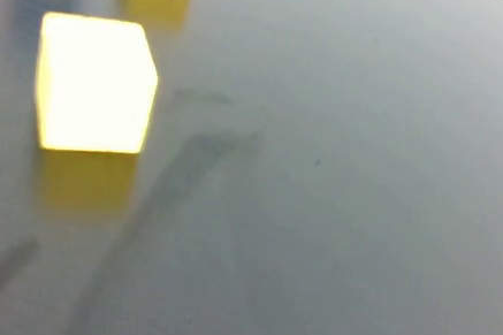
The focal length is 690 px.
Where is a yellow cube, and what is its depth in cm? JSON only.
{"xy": [96, 73], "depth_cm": 24.8}
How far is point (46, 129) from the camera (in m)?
0.257
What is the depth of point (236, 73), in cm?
35.1
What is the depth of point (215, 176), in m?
0.285
